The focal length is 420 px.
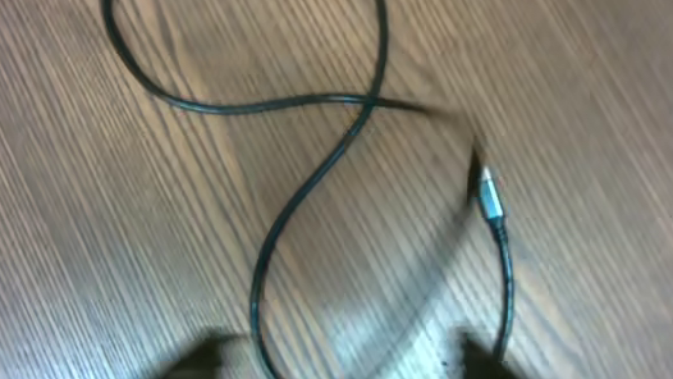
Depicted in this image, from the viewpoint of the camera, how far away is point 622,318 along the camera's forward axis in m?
0.231

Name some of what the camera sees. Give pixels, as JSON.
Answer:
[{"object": "lone cable", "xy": [486, 202]}]

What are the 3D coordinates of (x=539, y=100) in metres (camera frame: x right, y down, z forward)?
(0.119, -0.052, 0.241)

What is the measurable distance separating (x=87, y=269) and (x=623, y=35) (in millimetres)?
338

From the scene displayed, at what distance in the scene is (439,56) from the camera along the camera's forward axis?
0.796ft

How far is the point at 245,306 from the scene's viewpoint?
226 millimetres

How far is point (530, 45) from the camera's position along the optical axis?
0.802ft

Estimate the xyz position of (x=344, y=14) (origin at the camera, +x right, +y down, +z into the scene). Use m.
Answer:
(0.005, -0.101, 0.244)

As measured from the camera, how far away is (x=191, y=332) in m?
0.224

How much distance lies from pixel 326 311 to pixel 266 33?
0.161 m

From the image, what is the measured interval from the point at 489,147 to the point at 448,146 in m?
0.024

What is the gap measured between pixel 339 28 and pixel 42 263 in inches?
8.26

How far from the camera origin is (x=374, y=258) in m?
0.231

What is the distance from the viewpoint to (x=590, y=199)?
0.237 metres

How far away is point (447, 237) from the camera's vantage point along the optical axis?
232 mm
